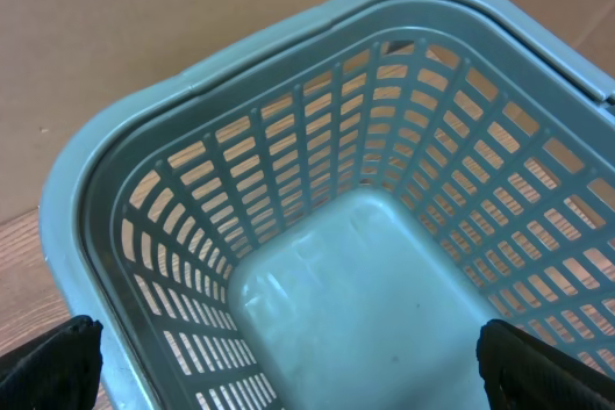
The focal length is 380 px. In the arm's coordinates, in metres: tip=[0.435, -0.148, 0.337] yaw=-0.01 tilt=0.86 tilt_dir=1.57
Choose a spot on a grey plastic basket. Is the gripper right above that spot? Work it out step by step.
Grey plastic basket: pixel (163, 223)
Where the gripper would land: (300, 362)
Offset right in the picture ~ -0.091 m
Offset up in the picture ~ 0.079 m
Picture right, in the arm's axes = (cos(yaw), sin(yaw)) = (cos(-0.01), sin(-0.01)) = (1.000, -0.010)
Picture up, in the arm's axes = (-sin(yaw), cos(yaw)) = (0.010, 1.000)
Move = offset right * picture right + offset up * picture up = -0.091 * (1.000, -0.010) + 0.079 * (0.010, 1.000) = (-0.090, 0.080) m
Target = tip + move = (0.435, -0.148) + (-0.090, 0.080) = (0.345, -0.068) m
Distance to move = sqrt((-0.090)**2 + 0.080**2) = 0.120 m
Lined up (within 0.02 m)? 0.120 >= 0.02, so no
